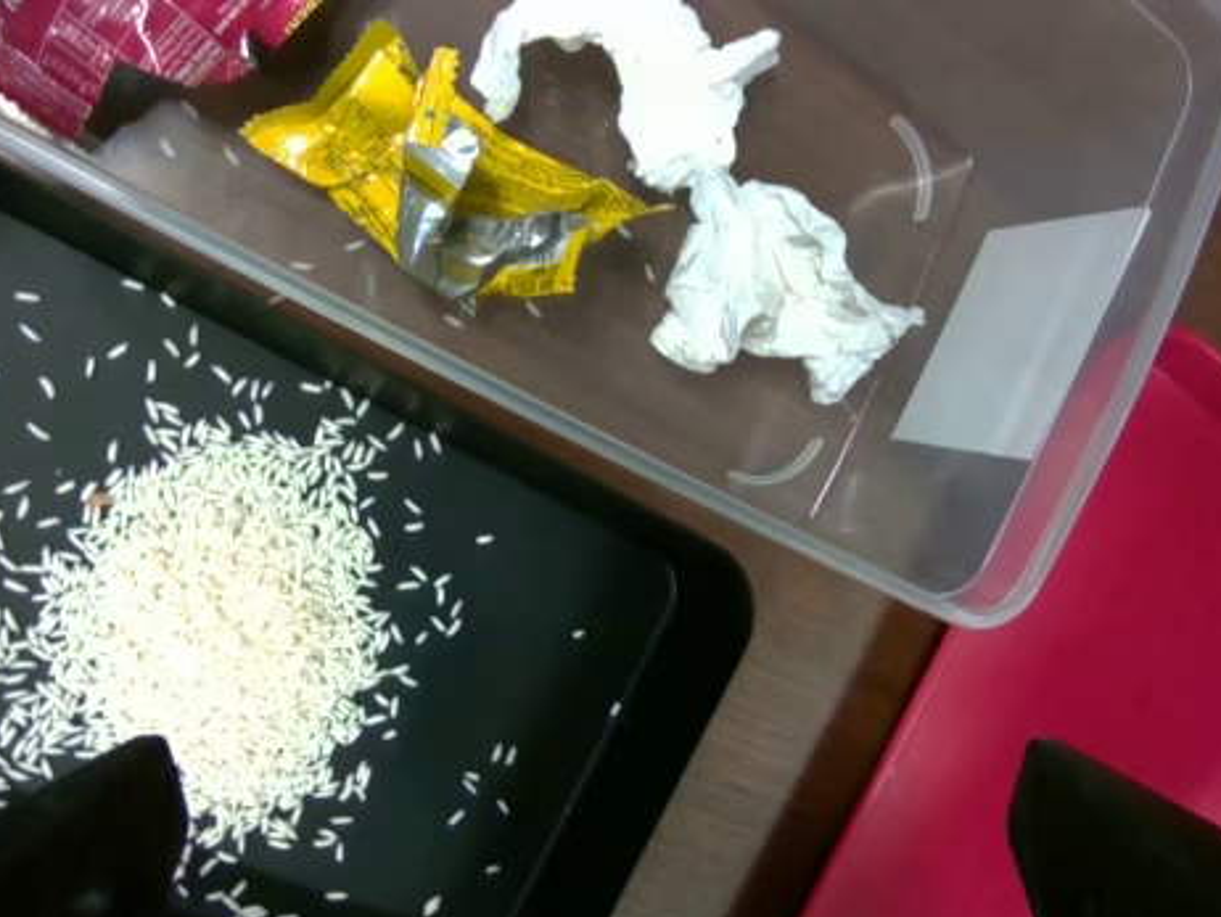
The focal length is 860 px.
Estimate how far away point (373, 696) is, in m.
0.27
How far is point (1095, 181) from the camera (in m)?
0.26
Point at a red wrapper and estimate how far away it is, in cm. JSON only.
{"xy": [54, 43], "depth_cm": 21.4}
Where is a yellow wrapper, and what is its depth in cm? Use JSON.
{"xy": [482, 210], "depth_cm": 24.1}
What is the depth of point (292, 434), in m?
0.26
